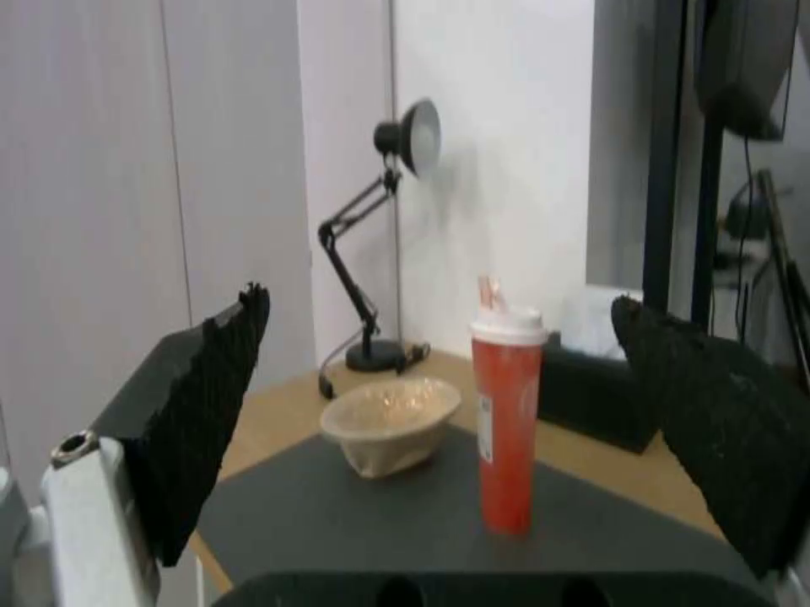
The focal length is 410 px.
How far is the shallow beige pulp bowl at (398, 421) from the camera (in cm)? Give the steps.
Real size ≈ 18.5 cm
Edge pixels: (339, 443), (461, 399)
Size in pixels = √((461 - 339)² + (443 - 399)²) = 130 px
Depth = focal length · real size / size in pixels = 410 · 18.5 / 130 = 58.3 cm
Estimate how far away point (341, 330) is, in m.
1.367
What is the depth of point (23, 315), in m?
0.919
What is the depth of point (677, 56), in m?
0.736
